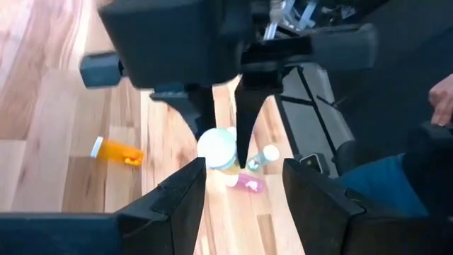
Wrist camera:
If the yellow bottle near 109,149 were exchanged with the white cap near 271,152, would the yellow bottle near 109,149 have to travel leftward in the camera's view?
No
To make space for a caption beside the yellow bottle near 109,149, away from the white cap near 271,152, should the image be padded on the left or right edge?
Left
